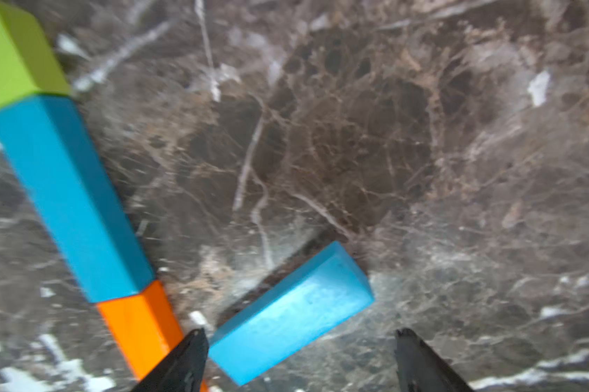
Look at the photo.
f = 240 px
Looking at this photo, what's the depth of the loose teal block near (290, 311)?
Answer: 11.1 centimeters.
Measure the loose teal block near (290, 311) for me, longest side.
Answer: 9.0 centimeters.
